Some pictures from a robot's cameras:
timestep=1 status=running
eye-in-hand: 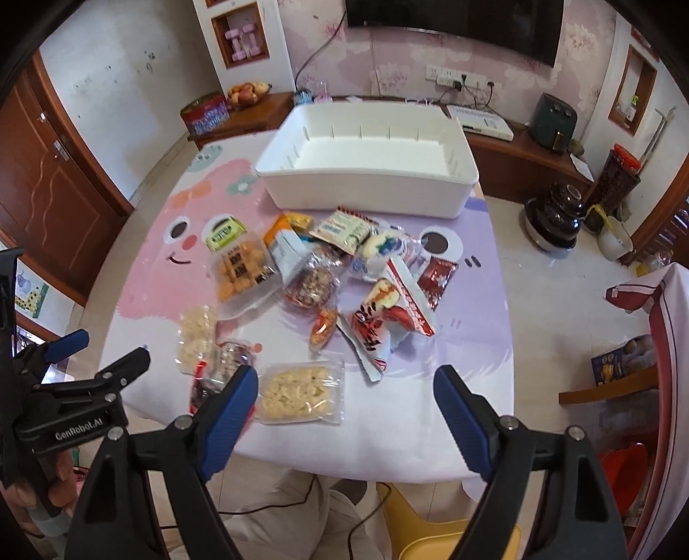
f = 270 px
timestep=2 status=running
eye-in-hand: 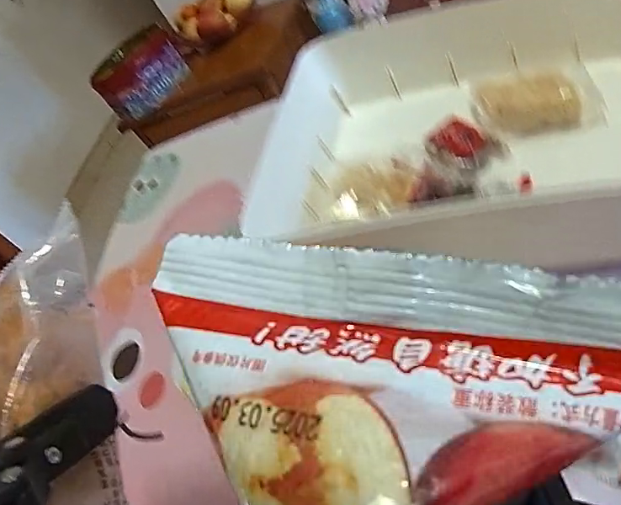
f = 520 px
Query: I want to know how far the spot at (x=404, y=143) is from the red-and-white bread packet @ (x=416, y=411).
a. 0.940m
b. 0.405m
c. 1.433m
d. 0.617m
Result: b
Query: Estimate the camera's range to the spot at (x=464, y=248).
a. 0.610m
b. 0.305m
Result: b
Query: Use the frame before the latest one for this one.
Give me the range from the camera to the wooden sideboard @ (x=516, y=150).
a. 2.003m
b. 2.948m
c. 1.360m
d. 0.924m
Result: d
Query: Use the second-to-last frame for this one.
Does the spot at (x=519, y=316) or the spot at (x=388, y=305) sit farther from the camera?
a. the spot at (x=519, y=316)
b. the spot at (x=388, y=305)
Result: a
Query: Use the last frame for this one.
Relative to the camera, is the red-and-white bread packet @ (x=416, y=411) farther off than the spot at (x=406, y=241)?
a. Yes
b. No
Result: b
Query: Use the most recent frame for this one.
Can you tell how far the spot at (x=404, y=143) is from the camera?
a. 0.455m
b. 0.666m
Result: a
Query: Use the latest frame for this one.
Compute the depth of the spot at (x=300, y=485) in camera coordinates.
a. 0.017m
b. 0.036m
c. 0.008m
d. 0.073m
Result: d
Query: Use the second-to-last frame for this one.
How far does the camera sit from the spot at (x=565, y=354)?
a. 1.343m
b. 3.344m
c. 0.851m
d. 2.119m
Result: c
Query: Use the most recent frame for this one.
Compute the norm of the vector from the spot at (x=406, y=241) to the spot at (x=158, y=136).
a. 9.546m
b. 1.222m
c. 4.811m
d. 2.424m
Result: b
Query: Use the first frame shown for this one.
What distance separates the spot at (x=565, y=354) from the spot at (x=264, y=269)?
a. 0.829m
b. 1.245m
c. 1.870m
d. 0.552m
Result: b
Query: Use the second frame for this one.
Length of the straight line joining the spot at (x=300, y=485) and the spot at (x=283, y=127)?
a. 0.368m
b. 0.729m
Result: a
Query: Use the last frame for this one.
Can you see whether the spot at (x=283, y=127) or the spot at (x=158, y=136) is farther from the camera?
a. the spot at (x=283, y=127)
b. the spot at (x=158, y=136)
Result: b
